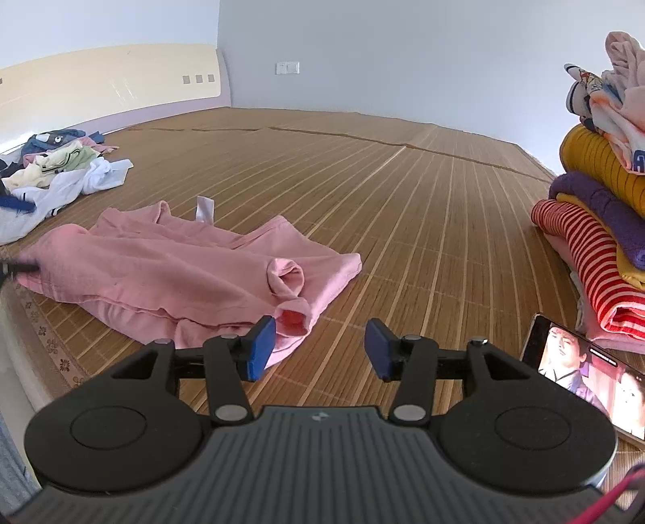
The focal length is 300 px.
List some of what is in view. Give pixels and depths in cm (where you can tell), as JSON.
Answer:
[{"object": "bamboo mat", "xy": [403, 194], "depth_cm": 45.5}, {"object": "phone", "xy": [585, 371]}, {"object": "headboard", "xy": [101, 85], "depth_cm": 110.5}, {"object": "pink garment", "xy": [161, 266]}]

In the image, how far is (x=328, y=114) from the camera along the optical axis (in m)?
1.345

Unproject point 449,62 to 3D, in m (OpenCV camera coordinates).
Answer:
(0.678, -1.071, 1.305)

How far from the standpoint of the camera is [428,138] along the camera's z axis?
3.233 ft

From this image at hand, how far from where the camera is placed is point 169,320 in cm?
21.2

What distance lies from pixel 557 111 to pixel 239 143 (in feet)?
5.225

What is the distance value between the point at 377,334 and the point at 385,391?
0.096 metres

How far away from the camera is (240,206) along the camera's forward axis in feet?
1.294

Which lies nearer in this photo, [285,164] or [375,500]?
[375,500]

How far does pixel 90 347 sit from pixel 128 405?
199 millimetres

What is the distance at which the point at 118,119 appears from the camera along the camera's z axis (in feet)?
4.144

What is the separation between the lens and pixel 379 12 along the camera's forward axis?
1324mm

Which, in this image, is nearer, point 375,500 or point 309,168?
point 375,500

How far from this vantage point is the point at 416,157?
68.5cm

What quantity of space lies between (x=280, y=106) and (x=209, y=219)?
1.898 metres

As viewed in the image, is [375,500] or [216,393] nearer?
[375,500]

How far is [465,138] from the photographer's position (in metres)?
1.113

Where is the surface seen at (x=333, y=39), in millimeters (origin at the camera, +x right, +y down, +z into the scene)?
(46, -1368, 1540)
